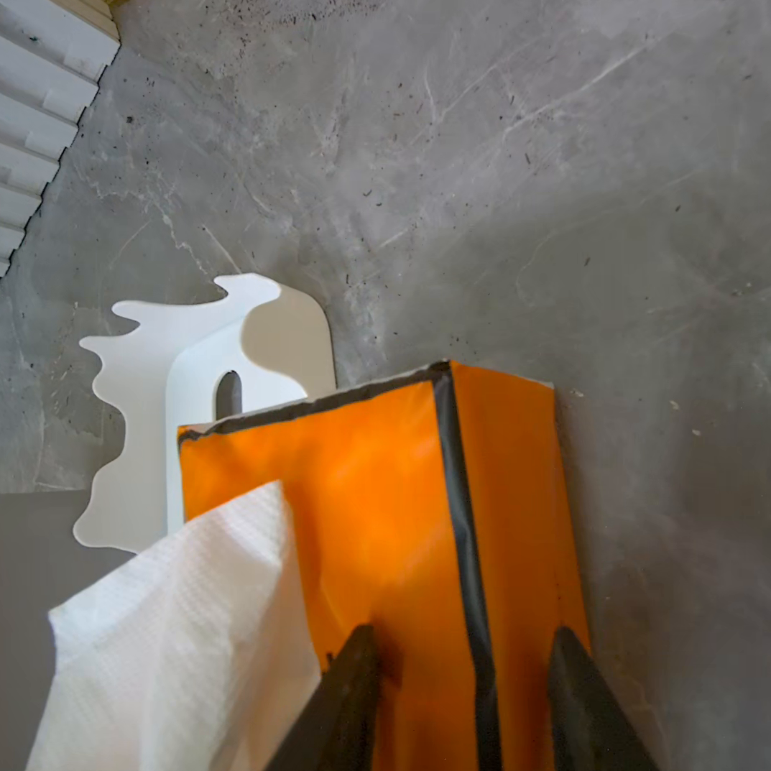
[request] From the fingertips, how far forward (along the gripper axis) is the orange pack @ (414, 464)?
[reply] 1.6 cm
